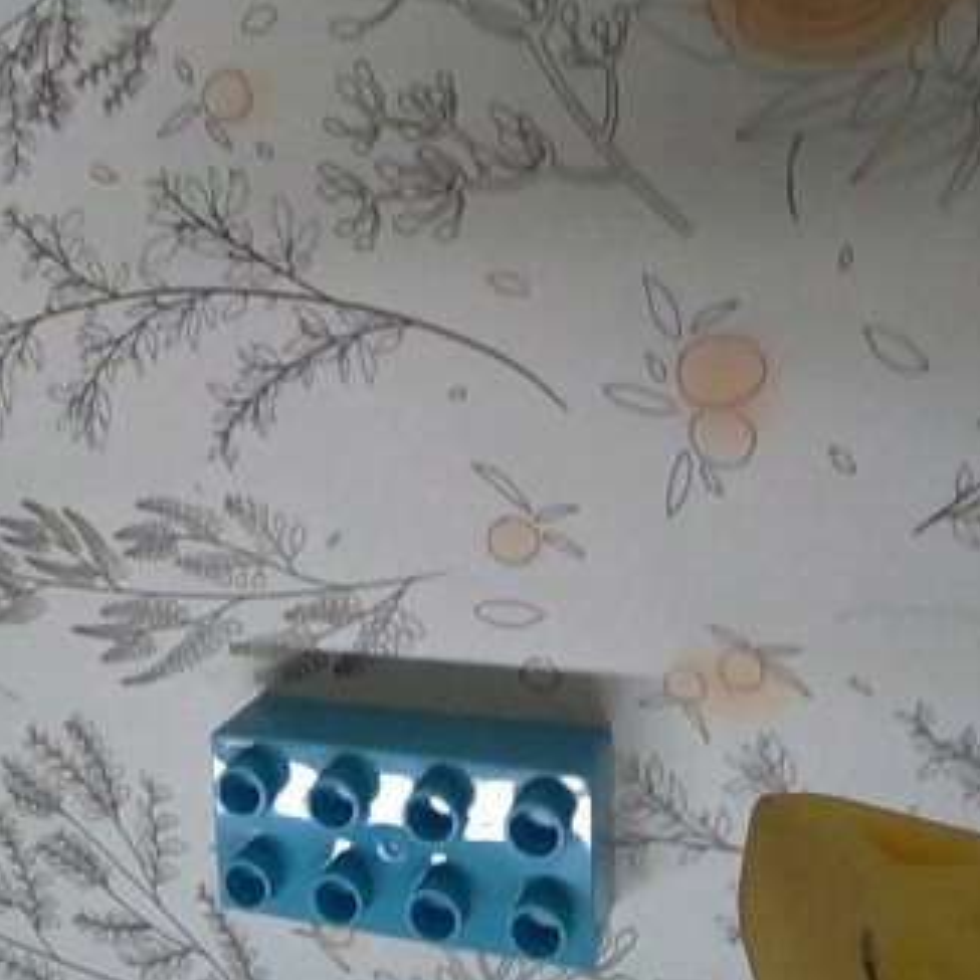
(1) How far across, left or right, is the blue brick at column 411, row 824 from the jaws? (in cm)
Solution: right 1.1
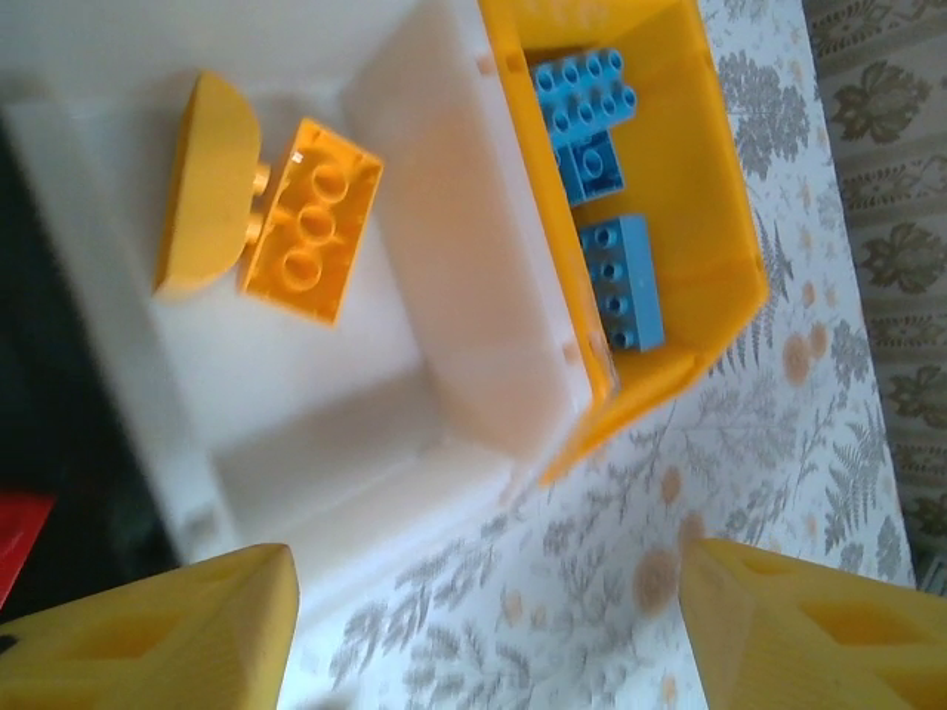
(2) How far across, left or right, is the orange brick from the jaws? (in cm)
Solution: left 5.7
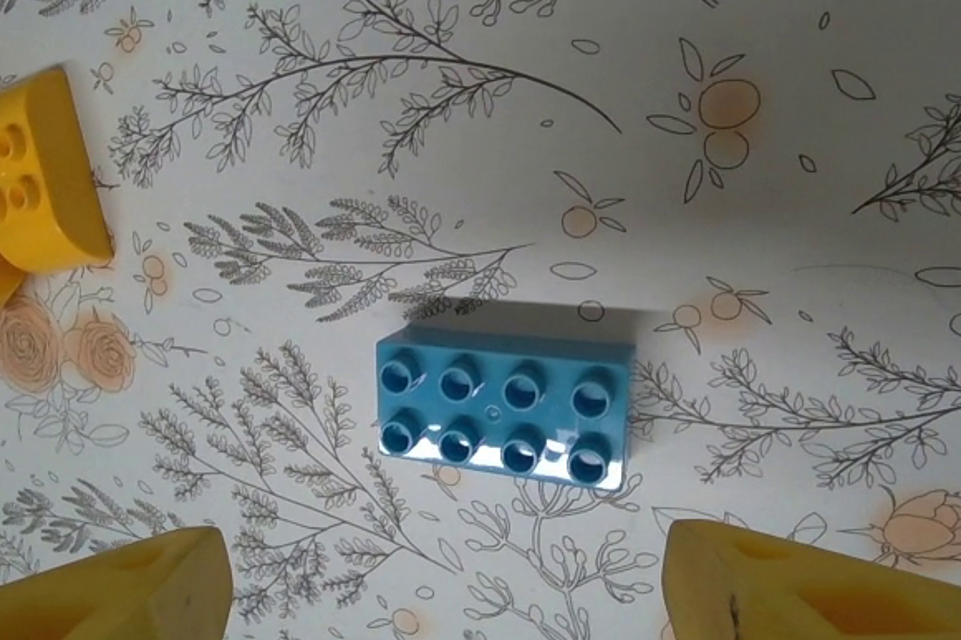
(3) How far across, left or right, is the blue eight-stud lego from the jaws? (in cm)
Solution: right 1.5
